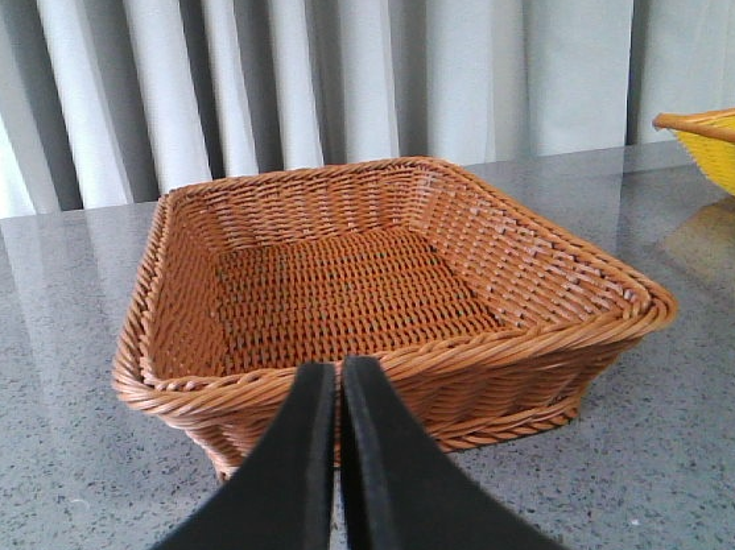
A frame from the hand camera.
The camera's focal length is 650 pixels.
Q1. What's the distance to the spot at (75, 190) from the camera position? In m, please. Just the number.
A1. 0.751

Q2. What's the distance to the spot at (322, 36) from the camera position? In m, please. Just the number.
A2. 0.710

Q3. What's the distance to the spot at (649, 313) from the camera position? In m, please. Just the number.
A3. 0.277

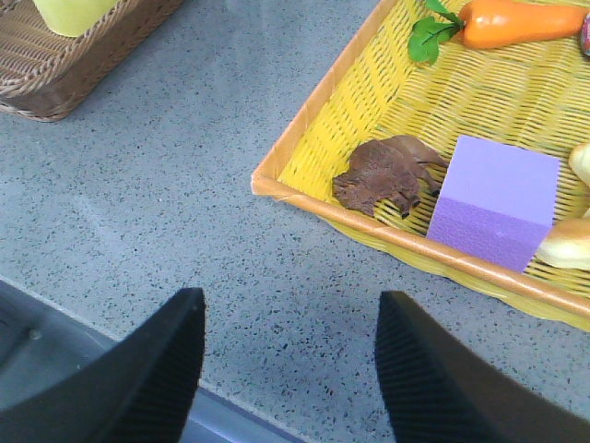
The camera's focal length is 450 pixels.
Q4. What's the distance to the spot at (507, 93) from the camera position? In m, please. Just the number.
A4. 0.403

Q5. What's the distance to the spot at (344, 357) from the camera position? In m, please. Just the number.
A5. 0.288

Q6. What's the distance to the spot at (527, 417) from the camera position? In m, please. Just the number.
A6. 0.064

